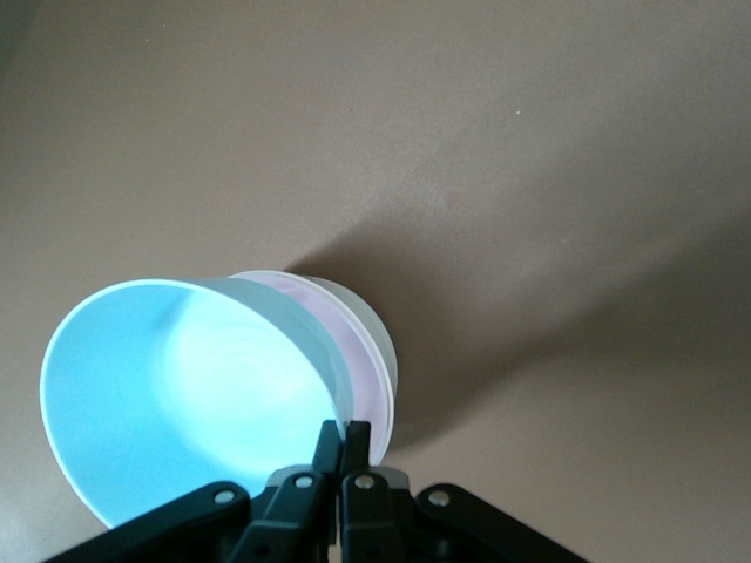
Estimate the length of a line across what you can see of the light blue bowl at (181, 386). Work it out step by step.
Physical size ≈ 10.9 cm
Edge pixels: (43, 421), (341, 354)
Size in the image = √((341 − 43)² + (421 − 354)²) = 305 px
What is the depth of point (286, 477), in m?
0.121
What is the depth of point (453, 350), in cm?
23.3
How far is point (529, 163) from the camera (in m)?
0.206
